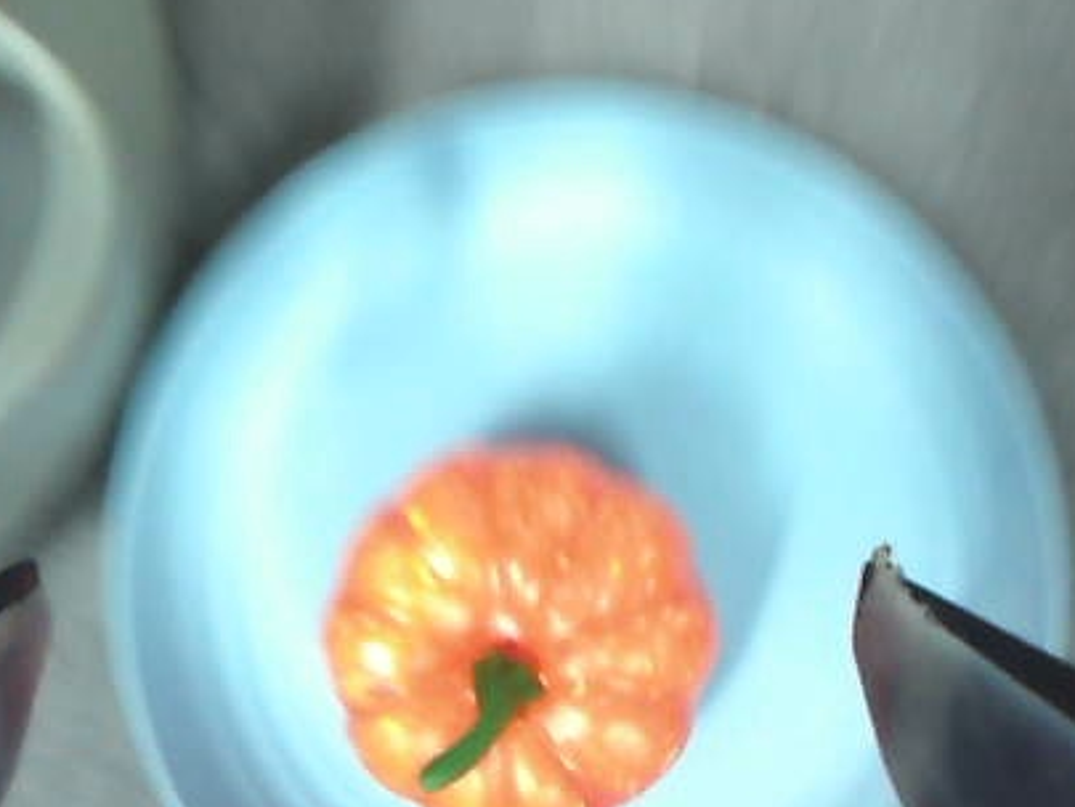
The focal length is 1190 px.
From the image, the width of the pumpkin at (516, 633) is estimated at 7.3 centimetres.
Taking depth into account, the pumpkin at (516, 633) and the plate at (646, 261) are 10.1 centimetres apart.
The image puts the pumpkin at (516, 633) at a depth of 22.3 centimetres.
